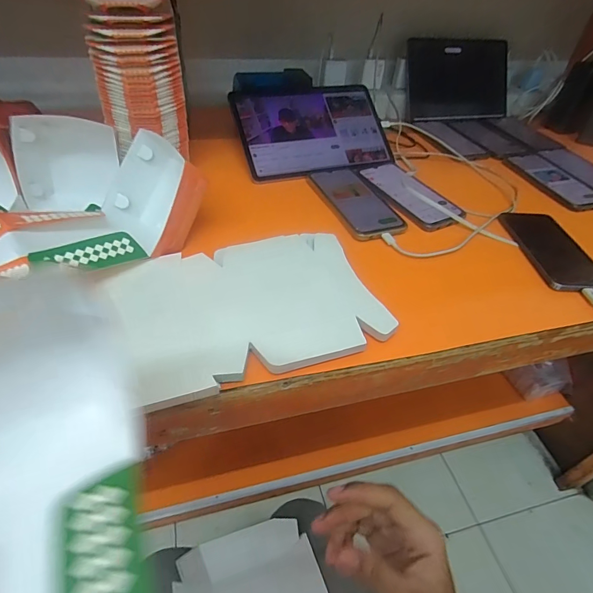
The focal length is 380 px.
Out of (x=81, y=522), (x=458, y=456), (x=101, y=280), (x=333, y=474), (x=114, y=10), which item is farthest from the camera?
(x=458, y=456)

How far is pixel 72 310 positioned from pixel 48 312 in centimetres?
1.8

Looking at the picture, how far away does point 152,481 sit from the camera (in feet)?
2.867

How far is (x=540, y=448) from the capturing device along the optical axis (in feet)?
3.751

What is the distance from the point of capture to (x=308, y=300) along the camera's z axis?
0.401 meters

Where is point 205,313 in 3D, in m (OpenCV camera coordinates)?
(-0.091, 0.017, 0.383)

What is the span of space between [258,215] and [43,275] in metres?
0.265

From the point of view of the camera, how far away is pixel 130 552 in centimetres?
16.8

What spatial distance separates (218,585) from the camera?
1.593 feet

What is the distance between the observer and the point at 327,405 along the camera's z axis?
38.8 centimetres

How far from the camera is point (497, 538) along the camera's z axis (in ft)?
3.213

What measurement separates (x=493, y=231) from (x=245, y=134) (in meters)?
0.390

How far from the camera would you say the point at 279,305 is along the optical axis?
399 millimetres

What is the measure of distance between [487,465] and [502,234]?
2.846 feet

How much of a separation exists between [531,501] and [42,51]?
152.8 centimetres

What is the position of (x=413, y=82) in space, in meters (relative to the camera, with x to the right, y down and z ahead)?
(0.244, -0.447, 0.801)

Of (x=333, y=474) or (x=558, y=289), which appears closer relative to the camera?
(x=558, y=289)

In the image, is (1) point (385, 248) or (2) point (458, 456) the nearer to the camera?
(1) point (385, 248)

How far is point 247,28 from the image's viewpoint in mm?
750

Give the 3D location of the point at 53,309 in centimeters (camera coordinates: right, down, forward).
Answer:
(-20.6, 1.1, 32.6)

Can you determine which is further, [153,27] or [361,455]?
[361,455]

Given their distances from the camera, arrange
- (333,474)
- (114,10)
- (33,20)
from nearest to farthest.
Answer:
(114,10), (33,20), (333,474)

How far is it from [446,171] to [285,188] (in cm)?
30.4
